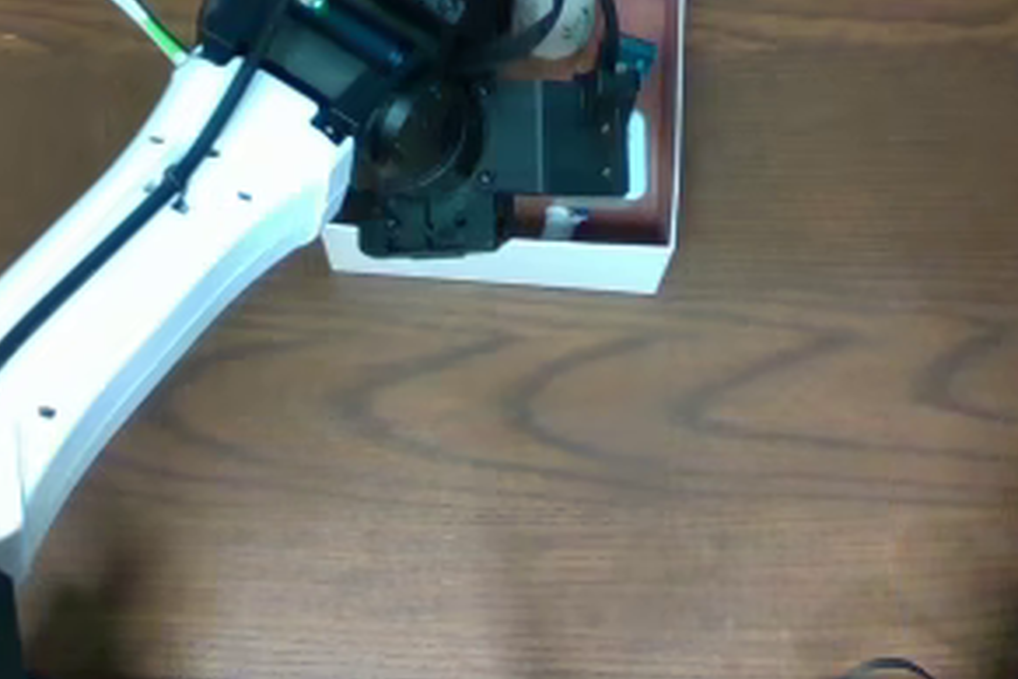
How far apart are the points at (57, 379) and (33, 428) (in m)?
0.016
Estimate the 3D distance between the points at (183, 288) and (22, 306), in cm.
4.8
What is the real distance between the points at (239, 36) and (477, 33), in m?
0.125
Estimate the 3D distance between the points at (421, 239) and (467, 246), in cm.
2.1
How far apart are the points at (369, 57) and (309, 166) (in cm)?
4.8
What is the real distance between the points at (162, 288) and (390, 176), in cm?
19.0
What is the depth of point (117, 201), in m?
0.490
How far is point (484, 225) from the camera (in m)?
0.701
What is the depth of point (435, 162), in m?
0.662
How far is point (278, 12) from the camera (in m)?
0.544
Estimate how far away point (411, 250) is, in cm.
70.9
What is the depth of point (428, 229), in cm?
70.9
